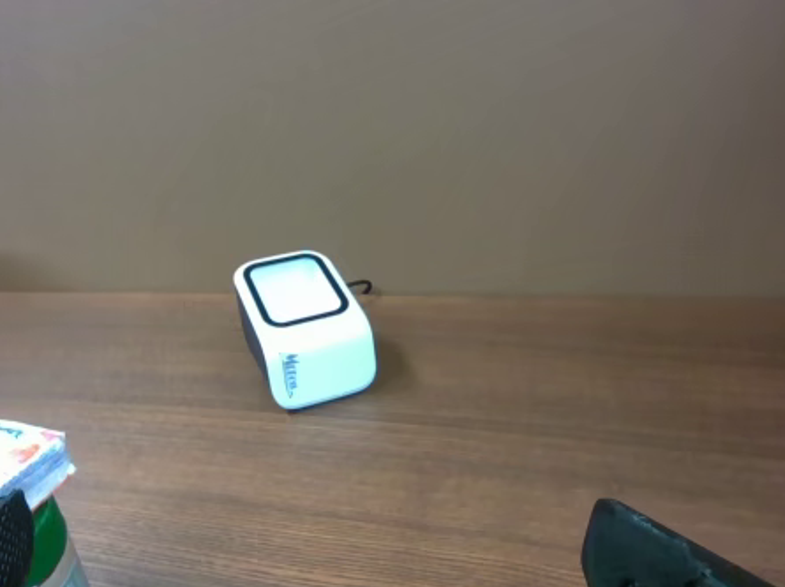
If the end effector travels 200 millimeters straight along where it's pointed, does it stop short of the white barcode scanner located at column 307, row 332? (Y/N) Y
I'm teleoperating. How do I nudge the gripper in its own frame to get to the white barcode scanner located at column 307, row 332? 3 millimeters left / 124 millimeters down / 325 millimeters forward
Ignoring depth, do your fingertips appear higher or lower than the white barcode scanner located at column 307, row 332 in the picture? lower
